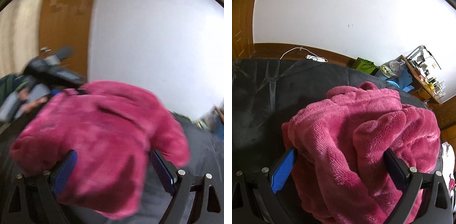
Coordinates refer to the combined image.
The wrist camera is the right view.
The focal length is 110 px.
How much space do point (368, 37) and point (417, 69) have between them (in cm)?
87.8

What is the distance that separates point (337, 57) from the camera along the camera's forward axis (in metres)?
1.409

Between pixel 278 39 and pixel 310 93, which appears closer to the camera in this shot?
pixel 310 93

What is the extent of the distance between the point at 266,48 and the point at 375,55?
1.601 meters

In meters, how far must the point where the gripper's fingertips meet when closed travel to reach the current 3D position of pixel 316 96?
0.140

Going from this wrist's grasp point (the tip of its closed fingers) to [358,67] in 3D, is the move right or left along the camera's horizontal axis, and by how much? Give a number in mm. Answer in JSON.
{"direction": "right", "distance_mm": 221}

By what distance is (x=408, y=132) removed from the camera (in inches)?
4.13

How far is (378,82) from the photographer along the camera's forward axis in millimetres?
350

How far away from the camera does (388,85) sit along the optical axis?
37.3cm

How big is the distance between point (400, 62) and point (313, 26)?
1.294 metres

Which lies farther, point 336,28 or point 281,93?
point 336,28

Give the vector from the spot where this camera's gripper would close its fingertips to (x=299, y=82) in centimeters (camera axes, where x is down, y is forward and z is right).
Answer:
(-11.0, 9.9, -9.8)

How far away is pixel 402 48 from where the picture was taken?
1203 mm

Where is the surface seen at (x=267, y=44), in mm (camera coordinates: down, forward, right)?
(-954, 958, -1042)

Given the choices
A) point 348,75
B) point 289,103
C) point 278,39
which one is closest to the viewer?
point 289,103

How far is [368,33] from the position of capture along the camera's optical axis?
3.450 ft

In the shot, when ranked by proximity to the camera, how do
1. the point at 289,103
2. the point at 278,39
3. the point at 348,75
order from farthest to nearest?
the point at 278,39 > the point at 348,75 > the point at 289,103

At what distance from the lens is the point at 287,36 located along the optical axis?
974mm

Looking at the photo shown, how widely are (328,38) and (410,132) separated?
141.4 cm

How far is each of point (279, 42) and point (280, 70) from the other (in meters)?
1.344

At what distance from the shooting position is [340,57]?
1418 millimetres

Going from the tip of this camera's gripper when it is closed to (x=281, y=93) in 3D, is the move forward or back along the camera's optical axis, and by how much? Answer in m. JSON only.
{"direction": "forward", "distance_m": 0.075}

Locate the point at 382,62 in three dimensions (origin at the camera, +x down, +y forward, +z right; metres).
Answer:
(-0.793, 1.505, 0.624)

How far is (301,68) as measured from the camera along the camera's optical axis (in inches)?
9.55

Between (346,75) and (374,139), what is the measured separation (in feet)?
0.796

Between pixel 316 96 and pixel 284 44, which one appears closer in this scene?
pixel 316 96

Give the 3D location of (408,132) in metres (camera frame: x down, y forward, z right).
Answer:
(0.023, 0.105, 0.075)
